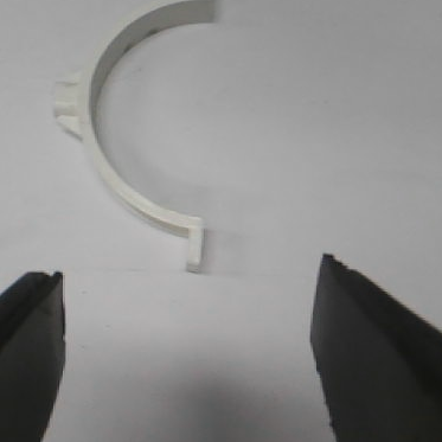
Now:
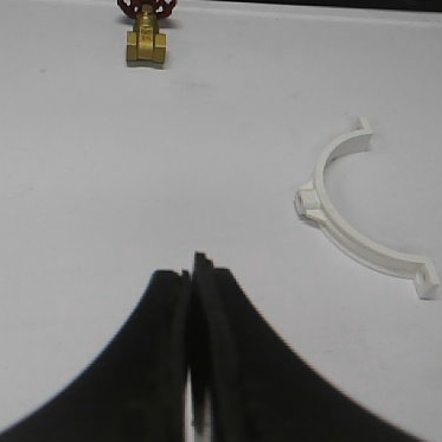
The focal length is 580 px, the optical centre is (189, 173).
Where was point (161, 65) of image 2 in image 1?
out of view
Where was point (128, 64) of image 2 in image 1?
out of view
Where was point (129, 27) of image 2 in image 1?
out of view
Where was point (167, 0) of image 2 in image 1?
out of view
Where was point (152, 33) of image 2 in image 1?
out of view
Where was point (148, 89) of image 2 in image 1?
out of view
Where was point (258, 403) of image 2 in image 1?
on the gripper
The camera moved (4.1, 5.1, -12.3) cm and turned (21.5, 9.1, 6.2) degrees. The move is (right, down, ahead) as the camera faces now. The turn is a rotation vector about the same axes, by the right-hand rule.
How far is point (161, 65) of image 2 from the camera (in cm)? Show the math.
In image 1: out of view, so can't triangulate
Estimated depth ≈ 51.0 cm
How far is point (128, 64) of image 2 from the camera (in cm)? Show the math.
In image 1: out of view, so can't triangulate
Estimated depth ≈ 50.7 cm
